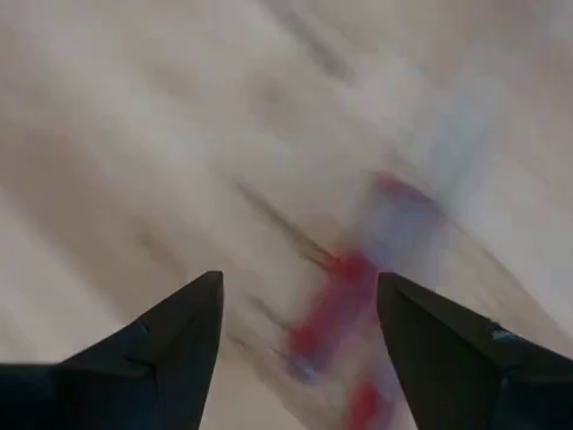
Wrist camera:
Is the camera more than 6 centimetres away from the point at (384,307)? Yes
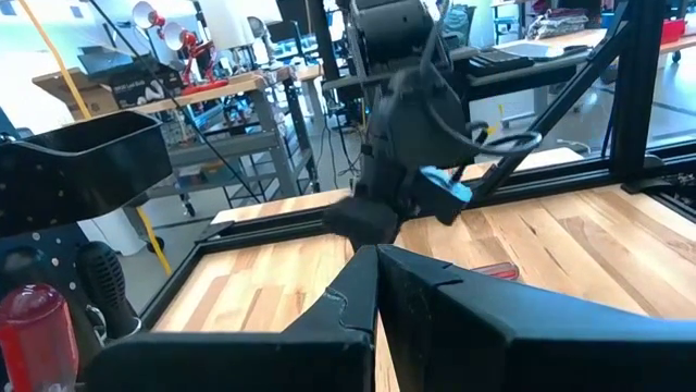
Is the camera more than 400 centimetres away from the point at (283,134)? No
